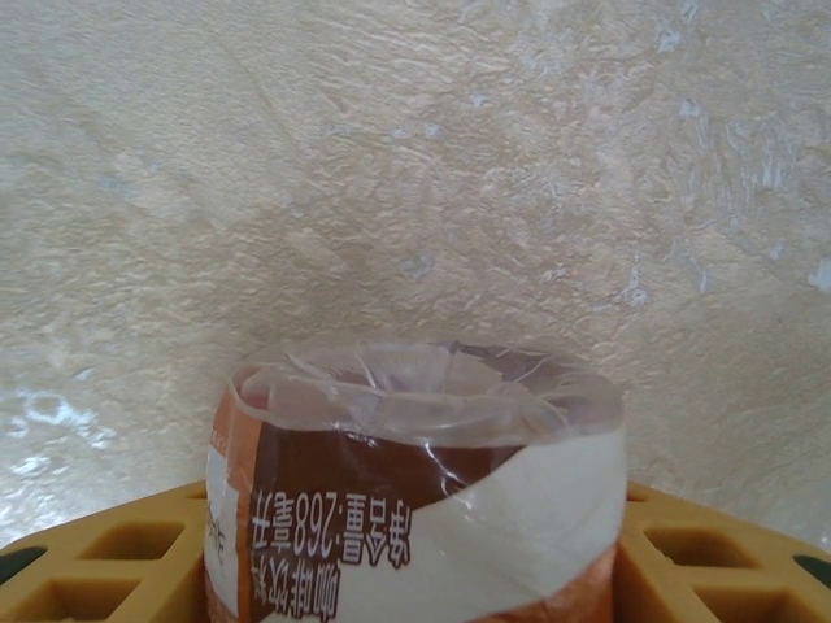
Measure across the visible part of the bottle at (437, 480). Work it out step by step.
Physical size ≈ 5.1 cm
Edges: (207, 480), (626, 480)
Size in the image = 626 − 207 = 419 px
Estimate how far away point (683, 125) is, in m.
0.110
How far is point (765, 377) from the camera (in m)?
0.118
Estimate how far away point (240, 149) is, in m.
0.097
